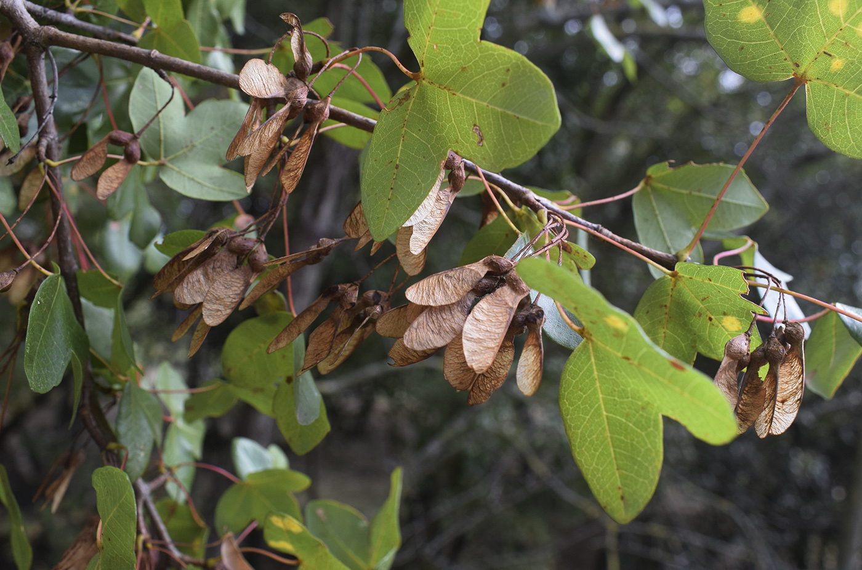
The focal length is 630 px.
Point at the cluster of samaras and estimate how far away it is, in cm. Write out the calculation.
Position in the image: (273, 128)
Opposite edges: (250, 191), (293, 15)
Apparent size = √((293 − 250)² + (191 − 15)²) = 181 px
Real size ≈ 3.5 cm
Depth = focal length × real size ÷ apparent size = 630 × 3.5 ÷ 181 = 12.2 cm
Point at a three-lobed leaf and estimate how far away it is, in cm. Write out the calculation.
Position in the image: (624, 395)
Opposite edges: (549, 263), (655, 485)
Apparent size = √((655 − 549)² + (485 − 263)²) = 246 px
Real size ≈ 4.5 cm
Depth = focal length × real size ÷ apparent size = 630 × 4.5 ÷ 246 = 11.5 cm
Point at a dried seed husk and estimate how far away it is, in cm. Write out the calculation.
Position in the image: (784, 384)
Opposite edges: (773, 434), (798, 324)
Apparent size = √((798 − 773)² + (434 − 324)²) = 113 px
Real size ≈ 2.3 cm
Depth = focal length × real size ÷ apparent size = 630 × 2.3 ÷ 113 = 12.8 cm
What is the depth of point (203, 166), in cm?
17.6
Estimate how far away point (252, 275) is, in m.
0.14
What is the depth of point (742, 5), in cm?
13.1
